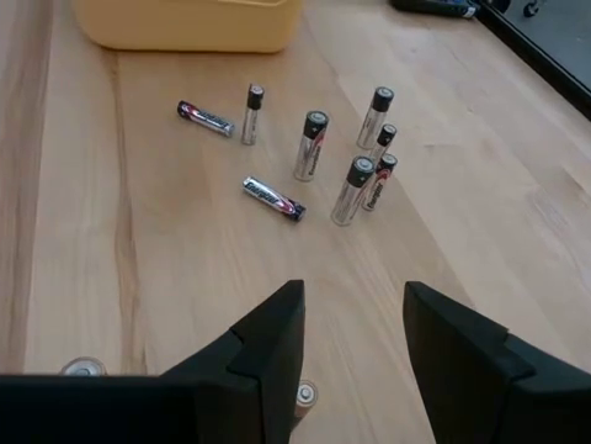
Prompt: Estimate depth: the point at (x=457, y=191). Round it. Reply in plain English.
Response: The range from the camera to the point at (x=457, y=191) is 30 centimeters.

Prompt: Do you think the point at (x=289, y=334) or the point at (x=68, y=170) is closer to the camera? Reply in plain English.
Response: Comparing how far the point at (x=289, y=334) and the point at (x=68, y=170) are from the camera, the nearer is the point at (x=289, y=334).

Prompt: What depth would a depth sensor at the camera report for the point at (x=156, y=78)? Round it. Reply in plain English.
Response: In camera coordinates, the point at (x=156, y=78) has a depth of 32 centimeters.

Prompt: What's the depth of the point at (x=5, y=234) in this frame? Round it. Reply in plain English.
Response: The z-distance from the camera to the point at (x=5, y=234) is 21 centimeters.

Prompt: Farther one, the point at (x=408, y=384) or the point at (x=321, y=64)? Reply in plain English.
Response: Comparing how far the point at (x=408, y=384) and the point at (x=321, y=64) are from the camera, the farther is the point at (x=321, y=64).

